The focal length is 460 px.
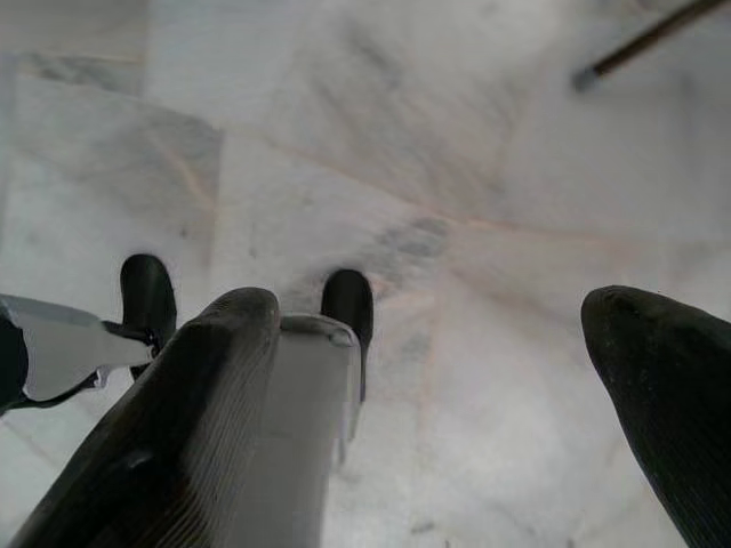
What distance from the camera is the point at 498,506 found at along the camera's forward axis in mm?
661

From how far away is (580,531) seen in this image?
66.5 cm

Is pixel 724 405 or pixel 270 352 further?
pixel 270 352

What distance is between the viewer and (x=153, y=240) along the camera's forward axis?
2.172ft

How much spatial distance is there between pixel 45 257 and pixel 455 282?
0.60 metres

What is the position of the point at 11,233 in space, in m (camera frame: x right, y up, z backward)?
(-0.521, 0.054, -0.678)

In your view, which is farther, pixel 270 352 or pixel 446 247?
pixel 446 247

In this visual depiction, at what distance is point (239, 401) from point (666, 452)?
0.07m

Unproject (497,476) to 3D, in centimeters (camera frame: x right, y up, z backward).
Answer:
(19.1, -29.7, -65.8)

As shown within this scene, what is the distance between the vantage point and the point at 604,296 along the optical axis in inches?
3.65

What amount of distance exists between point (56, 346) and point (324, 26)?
0.51 m

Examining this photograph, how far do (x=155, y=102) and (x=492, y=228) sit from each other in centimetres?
50.6

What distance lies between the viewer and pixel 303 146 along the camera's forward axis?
64.1 centimetres

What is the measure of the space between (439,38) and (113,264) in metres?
0.56

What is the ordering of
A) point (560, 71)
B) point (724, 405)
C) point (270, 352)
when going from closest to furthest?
point (724, 405) → point (270, 352) → point (560, 71)

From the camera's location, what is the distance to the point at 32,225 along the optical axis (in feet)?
2.21

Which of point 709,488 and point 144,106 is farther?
point 144,106

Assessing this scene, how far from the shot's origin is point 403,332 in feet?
2.12

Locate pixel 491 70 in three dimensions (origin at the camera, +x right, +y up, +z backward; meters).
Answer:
(0.173, 0.272, -0.623)

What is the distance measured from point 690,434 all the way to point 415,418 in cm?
61.8

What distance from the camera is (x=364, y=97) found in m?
0.63

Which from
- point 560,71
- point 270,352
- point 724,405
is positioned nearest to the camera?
point 724,405

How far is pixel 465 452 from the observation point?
65.7cm
